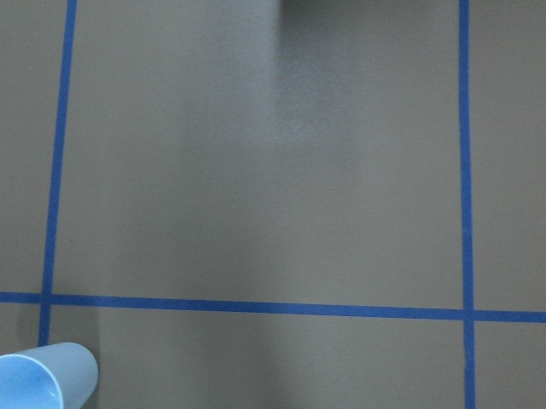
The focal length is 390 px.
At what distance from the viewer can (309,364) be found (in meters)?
0.370

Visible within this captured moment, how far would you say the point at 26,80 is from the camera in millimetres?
397

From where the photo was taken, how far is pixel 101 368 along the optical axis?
37.2 centimetres

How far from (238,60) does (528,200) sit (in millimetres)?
316

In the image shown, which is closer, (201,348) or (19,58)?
(201,348)

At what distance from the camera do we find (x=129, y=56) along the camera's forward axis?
39.8cm

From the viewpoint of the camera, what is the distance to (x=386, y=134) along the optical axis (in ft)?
1.272

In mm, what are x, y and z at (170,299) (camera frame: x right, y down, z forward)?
(-99, 92, 377)

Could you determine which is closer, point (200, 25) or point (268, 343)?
point (268, 343)

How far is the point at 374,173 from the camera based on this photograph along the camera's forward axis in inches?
15.14

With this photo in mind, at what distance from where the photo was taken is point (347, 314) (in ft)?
1.224

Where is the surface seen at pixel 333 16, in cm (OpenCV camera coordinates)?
(6.2, -19.0, 39.9)

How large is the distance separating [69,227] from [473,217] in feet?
1.289

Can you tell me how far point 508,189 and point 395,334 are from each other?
0.178 metres

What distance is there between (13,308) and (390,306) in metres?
0.362

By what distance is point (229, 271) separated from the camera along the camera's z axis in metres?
0.378

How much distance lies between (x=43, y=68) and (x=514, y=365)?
54.4 cm

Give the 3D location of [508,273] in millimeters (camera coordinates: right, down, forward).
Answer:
(225, 67, 375)

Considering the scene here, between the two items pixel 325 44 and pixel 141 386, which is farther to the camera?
pixel 325 44

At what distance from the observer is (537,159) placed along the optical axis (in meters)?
0.384

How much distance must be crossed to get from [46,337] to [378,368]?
0.317 metres
